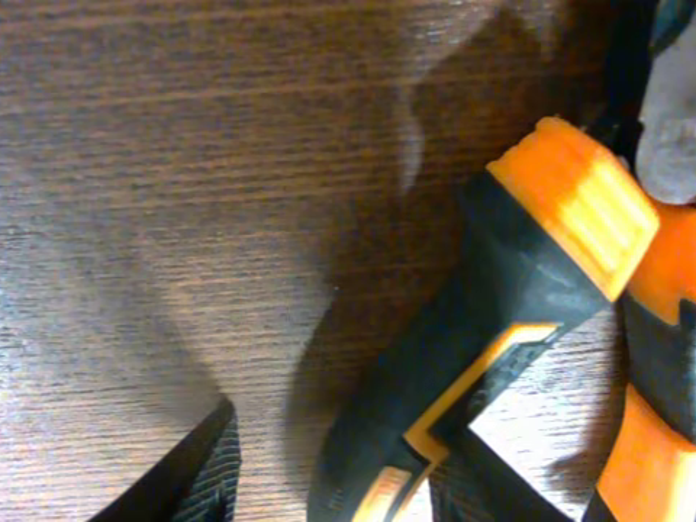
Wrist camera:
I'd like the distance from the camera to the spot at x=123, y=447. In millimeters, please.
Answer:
98
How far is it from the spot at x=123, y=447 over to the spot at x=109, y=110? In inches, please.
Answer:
2.8
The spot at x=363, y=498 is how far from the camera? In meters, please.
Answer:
0.079
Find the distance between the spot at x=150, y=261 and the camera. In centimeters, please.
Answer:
7.6
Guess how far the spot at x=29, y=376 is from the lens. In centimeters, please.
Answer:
8.6
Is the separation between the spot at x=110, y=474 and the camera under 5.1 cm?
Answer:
no
